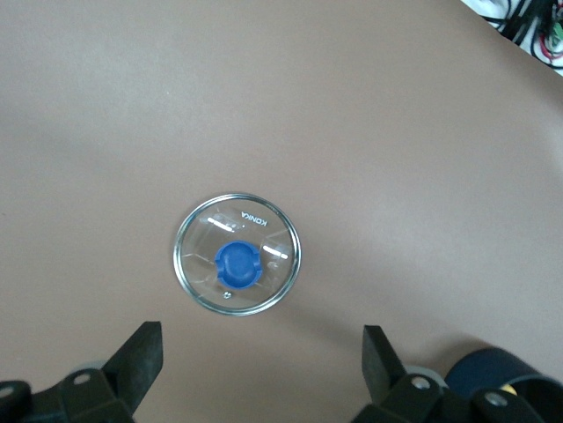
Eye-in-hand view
How far back from the lens is the lid at 198,264 (centimeters)?
Answer: 46.8
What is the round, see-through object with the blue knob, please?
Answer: A clear lid
What's the z-distance of the point at 8,292 from the camera (centimeters)?
Answer: 43.8
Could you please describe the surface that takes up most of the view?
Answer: It is a smooth, plain, beige-grey surface.
How far apart, point to point, are the point at 8,292 and the lid at 198,264 (centimeters)?
Answer: 24.3
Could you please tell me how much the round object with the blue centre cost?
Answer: I'm sorry, but its price can't be determined from the photo.
